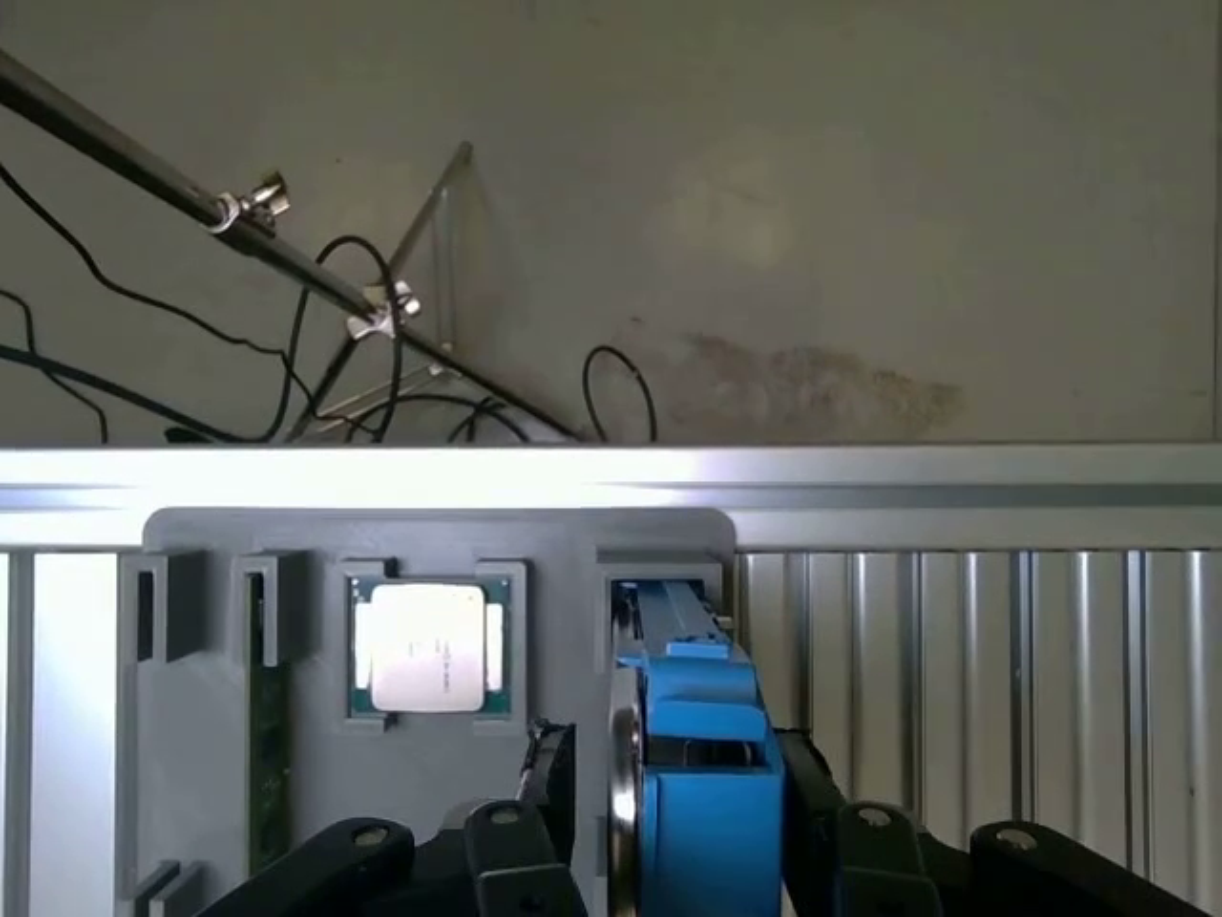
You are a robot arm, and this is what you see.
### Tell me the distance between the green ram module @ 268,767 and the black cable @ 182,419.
approx 99.8 cm

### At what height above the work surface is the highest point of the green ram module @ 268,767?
It reaches 2.6 cm.

